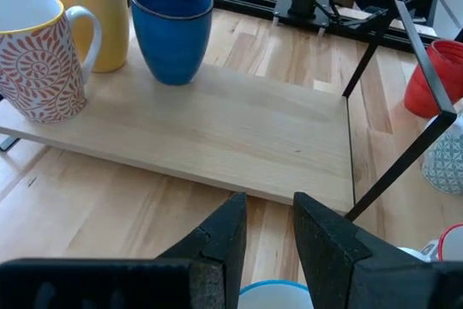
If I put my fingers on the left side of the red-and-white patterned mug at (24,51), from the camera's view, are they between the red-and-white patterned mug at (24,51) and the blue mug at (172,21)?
no

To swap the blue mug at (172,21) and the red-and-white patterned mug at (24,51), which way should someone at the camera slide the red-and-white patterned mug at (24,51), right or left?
right

